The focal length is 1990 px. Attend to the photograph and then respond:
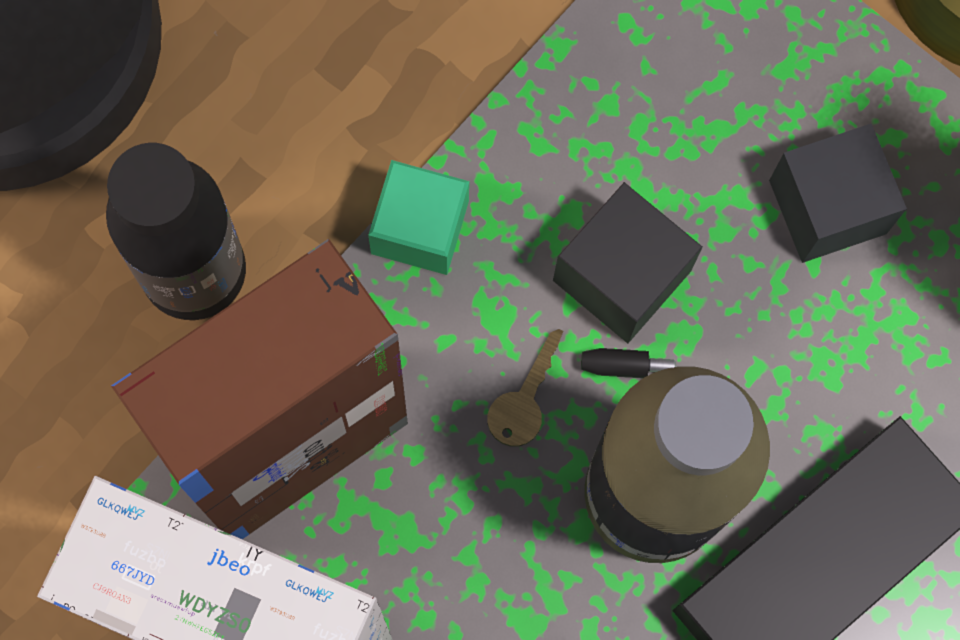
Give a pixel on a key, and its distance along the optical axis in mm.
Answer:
[522, 402], 783 mm

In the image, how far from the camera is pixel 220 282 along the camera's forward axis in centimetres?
76.1

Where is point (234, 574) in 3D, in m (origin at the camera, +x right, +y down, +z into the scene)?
(-0.073, 0.075, 0.590)

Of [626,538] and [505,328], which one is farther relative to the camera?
[505,328]

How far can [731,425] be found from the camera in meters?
0.627

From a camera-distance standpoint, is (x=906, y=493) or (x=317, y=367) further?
(x=906, y=493)

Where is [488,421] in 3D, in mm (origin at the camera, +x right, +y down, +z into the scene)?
(3, 40, 781)

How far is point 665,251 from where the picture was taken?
76.0 centimetres

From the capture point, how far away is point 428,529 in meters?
0.774

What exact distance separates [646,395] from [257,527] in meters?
0.185

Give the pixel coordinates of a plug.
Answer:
[622,362]

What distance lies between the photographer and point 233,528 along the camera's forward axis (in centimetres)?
73.9

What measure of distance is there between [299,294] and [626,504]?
136 millimetres

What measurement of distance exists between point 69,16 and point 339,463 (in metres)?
0.194

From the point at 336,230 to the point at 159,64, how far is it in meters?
0.102

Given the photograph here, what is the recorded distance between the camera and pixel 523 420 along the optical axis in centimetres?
78.2

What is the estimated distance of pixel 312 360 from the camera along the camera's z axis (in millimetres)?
622

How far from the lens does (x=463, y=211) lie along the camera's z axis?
788 mm
